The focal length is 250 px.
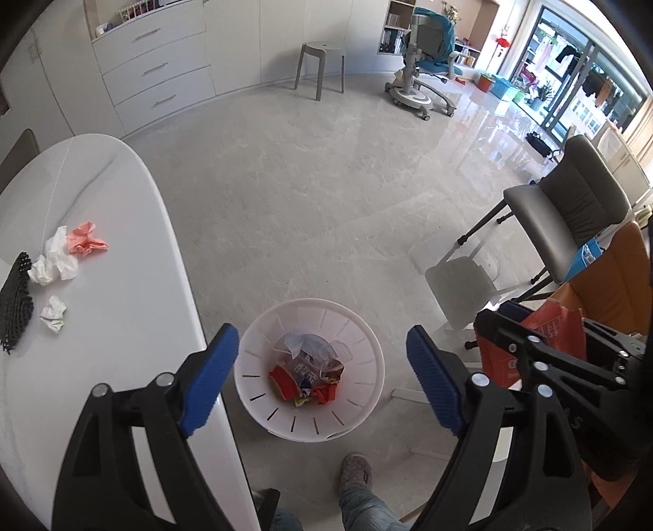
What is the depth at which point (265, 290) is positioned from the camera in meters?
0.988

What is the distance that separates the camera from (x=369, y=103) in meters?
1.699

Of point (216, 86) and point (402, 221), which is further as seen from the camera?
point (216, 86)

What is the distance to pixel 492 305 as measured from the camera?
3.471ft

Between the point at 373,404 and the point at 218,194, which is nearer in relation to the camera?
the point at 373,404

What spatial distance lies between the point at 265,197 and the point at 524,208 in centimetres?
118.4

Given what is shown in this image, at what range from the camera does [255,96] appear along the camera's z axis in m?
1.615

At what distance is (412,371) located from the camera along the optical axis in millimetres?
901

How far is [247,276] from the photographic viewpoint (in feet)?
3.304

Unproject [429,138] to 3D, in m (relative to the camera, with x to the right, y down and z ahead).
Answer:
(0.807, -0.951, 1.579)

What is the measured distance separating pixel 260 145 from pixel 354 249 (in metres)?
0.859

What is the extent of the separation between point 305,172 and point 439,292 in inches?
35.76

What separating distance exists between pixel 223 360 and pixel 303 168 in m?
1.327

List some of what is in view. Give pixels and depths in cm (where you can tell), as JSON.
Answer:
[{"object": "white table", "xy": [102, 327]}, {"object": "pink wad", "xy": [86, 243]}, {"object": "stool", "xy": [320, 70], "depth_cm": 145.8}, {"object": "orange chair", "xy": [612, 278]}, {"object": "white trash bin", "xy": [367, 360], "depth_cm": 44.8}, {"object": "office chair", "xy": [411, 97], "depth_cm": 164.5}]

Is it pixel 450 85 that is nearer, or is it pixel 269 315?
pixel 269 315

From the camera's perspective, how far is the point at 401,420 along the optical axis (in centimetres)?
80.9

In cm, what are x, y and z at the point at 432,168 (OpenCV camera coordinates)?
(71.3, -63.2, 142.3)

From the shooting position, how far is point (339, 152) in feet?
4.527
